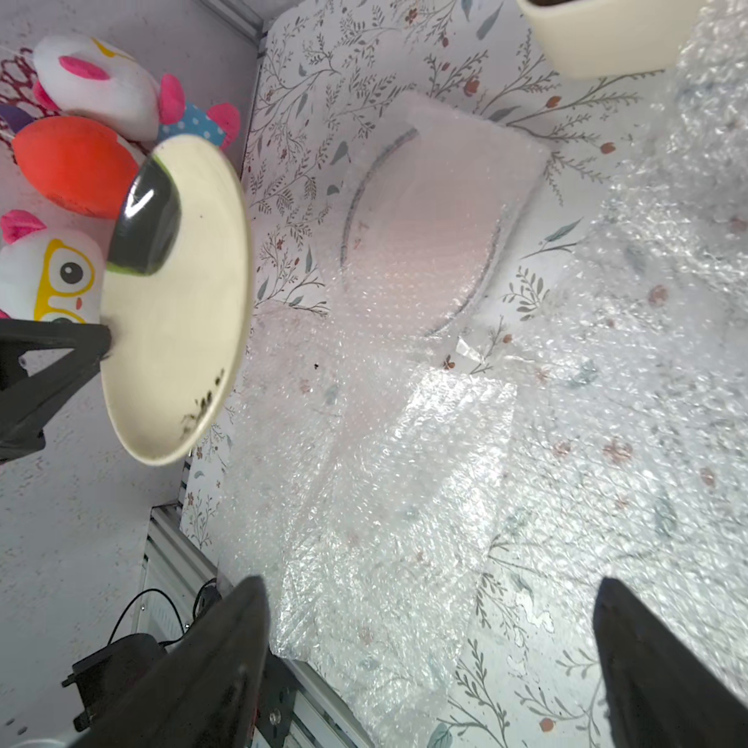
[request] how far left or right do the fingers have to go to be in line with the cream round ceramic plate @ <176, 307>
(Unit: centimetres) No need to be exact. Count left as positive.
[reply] +14
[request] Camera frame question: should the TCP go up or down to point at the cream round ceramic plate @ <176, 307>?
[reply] up
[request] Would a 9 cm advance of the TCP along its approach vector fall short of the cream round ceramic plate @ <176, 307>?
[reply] Yes
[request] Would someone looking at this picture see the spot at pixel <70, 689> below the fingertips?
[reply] Yes
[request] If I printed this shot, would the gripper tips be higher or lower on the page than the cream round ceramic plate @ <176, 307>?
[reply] Lower
